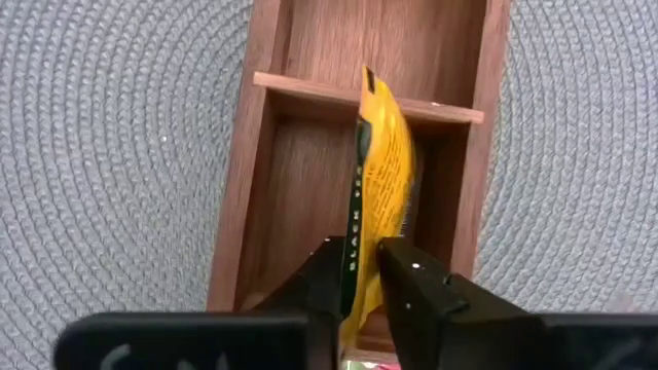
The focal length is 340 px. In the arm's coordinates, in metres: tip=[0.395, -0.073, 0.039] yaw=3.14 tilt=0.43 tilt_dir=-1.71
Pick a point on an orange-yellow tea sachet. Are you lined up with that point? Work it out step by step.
Orange-yellow tea sachet: pixel (382, 176)
Spot straight below the gripper: (364, 244)
Error right in the picture ≈ 0.001 m
Error up in the picture ≈ 0.019 m
Picture right, in the arm's axes = (cos(yaw), sin(yaw)) = (cos(3.14), sin(3.14)) = (-1.000, 0.002)
Picture up, in the arm's axes = (-sin(yaw), cos(yaw)) = (-0.002, -1.000)
Move = error right × picture right + error up × picture up = 0.001 × (-1.000, 0.002) + 0.019 × (-0.002, -1.000) = (-0.001, -0.019) m
Goal = tip + move = (0.395, -0.073) + (-0.001, -0.019) = (0.394, -0.092) m
Length of the move = √((-0.001)² + (-0.019)²) = 0.019 m
Lined up (within 0.02 m)? 0.019 < 0.02, so yes
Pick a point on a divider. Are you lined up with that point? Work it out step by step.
Divider: pixel (298, 86)
Spot straight below the gripper: (364, 244)
Error right in the picture ≈ -0.022 m
Error up in the picture ≈ 0.050 m
Picture right, in the arm's axes = (cos(yaw), sin(yaw)) = (cos(3.14), sin(3.14)) = (-1.000, 0.002)
Picture up, in the arm's axes = (-sin(yaw), cos(yaw)) = (-0.002, -1.000)
Move = error right × picture right + error up × picture up = -0.022 × (-1.000, 0.002) + 0.050 × (-0.002, -1.000) = (0.022, -0.050) m
Goal = tip + move = (0.395, -0.073) + (0.022, -0.050) = (0.417, -0.123) m
Length of the move = √(0.022² + (-0.050)²) = 0.055 m
Lined up (within 0.02 m)? 0.055 ≥ 0.02, so no
